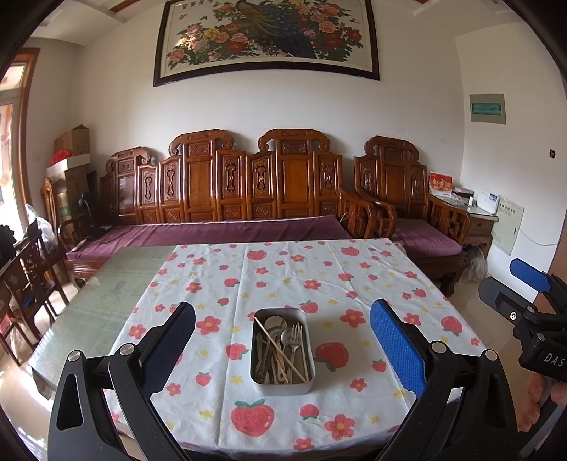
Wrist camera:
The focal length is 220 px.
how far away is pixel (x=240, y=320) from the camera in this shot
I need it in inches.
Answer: Pixel (x=240, y=320) has a depth from the camera of 21.4 inches.
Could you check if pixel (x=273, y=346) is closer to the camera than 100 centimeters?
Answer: Yes
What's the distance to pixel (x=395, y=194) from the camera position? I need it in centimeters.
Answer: In this image, the depth of pixel (x=395, y=194) is roughly 155.3 centimeters.
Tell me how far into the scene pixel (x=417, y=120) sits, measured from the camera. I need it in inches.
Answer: Relative to the camera, pixel (x=417, y=120) sits at a depth of 54.8 inches.
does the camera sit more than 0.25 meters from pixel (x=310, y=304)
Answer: Yes
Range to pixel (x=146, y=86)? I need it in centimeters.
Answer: From where the picture was taken, pixel (x=146, y=86) is about 118.7 centimeters away.
